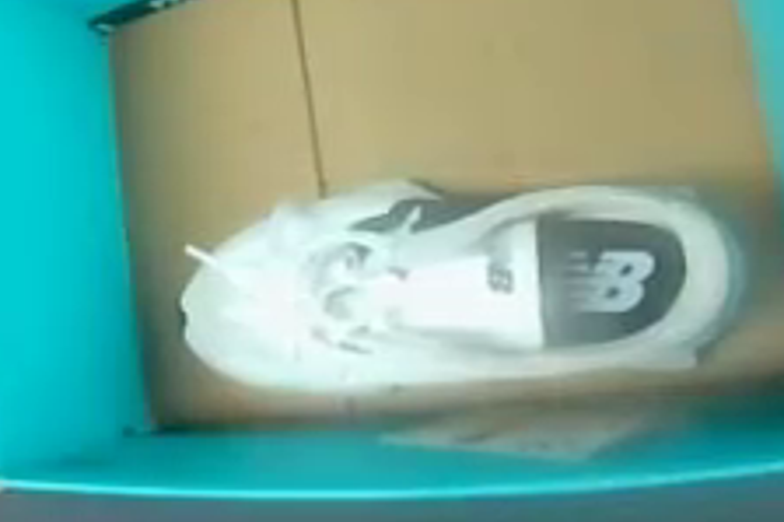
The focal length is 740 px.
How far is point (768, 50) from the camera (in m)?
0.298
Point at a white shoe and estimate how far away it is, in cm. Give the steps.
Location: (397, 285)
Edges: (463, 201), (463, 380)
Apparent size = 380 - 201 = 179 px
Physical size ≈ 7.8 cm
Distance = focal length × physical size / apparent size = 740 × 7.8 / 179 = 32.2 cm
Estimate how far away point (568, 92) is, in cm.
36.7
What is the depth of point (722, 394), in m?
0.340
